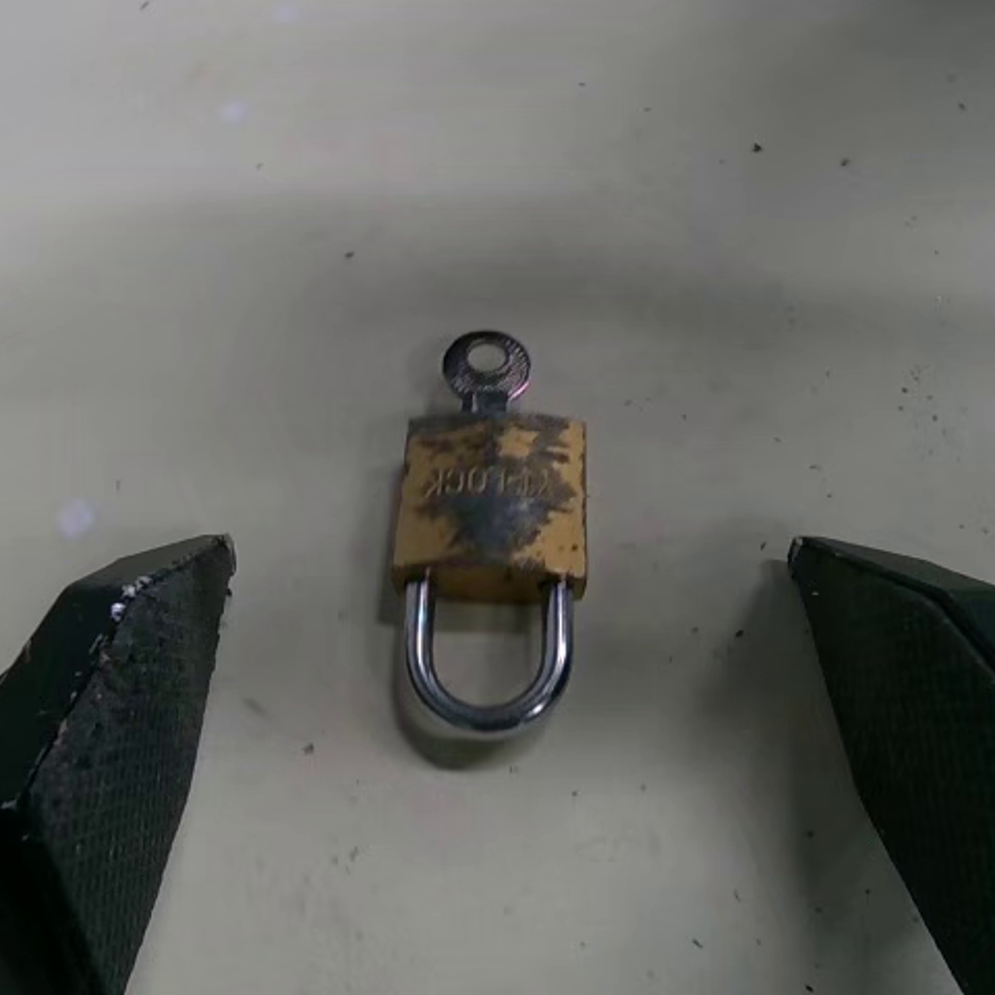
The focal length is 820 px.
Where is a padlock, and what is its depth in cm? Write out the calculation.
Location: (490, 517)
Edges: (394, 534), (585, 534)
Size in pixels = 585 - 394 = 191 px
Actual size ≈ 2.2 cm
Distance = focal length * actual size / size in pixels = 820 * 2.2 / 191 = 9.4 cm
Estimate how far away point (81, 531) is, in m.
0.110
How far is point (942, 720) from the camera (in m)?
0.071
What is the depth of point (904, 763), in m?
0.076
